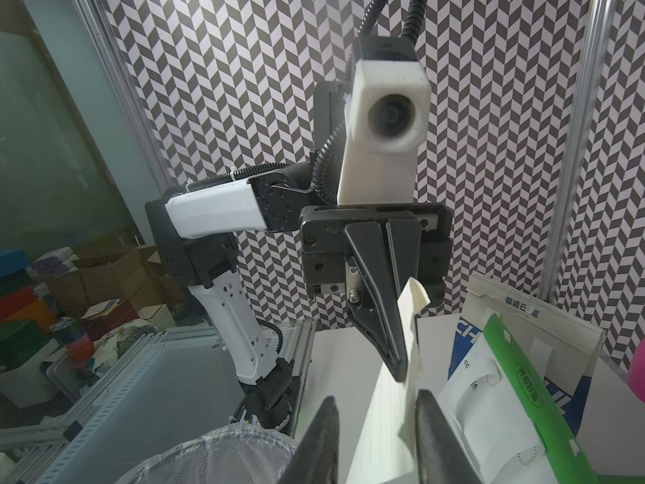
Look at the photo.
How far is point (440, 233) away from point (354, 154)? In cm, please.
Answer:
8.4 cm
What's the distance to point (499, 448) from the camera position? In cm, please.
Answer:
24.5 cm
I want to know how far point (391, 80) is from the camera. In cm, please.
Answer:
12.1 cm
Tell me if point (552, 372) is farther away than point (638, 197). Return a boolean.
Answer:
false
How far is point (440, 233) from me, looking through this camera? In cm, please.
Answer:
18.4 cm
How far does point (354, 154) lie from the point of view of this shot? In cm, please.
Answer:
15.2 cm
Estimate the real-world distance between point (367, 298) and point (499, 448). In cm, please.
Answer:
24.7 cm
